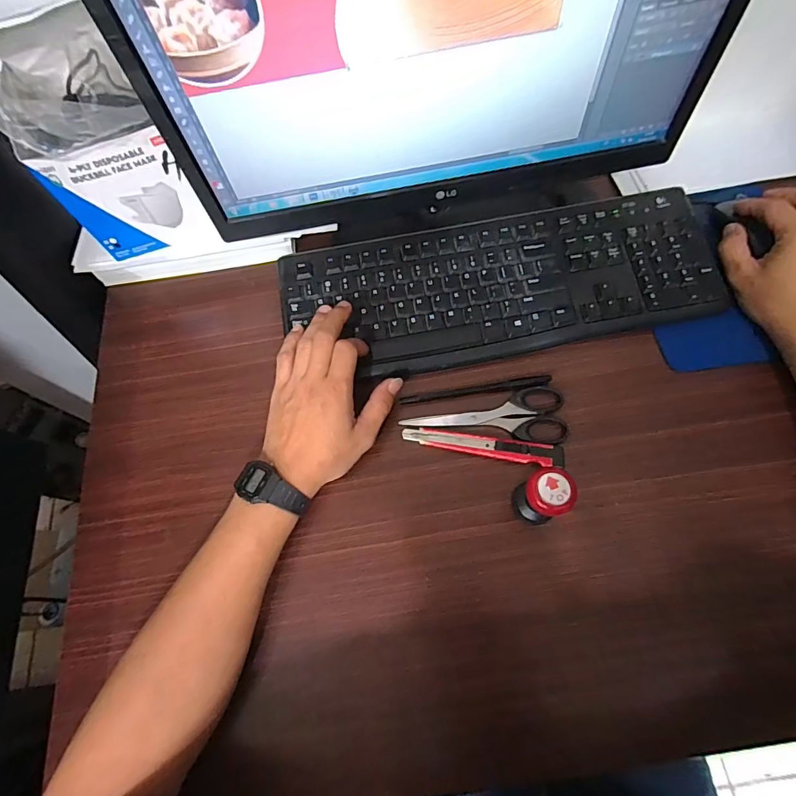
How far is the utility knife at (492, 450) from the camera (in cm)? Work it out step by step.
Edges: (401, 435), (564, 458)
Physical size parallel to the image plane ~ 15.1 cm
Apparent size = sqrt((564 - 401)**2 + (458 - 435)**2) = 165 px
Focal length ~ 430 px
Distance = focal length * physical size / apparent size = 430 * 15.1 / 165 = 39.4 cm
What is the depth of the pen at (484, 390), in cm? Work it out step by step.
Edges: (399, 403), (552, 378)
Physical size parallel to the image plane ~ 15.2 cm
Apparent size = sqrt((552 - 399)**2 + (403 - 378)**2) = 155 px
Distance = focal length * physical size / apparent size = 430 * 15.2 / 155 = 42.2 cm
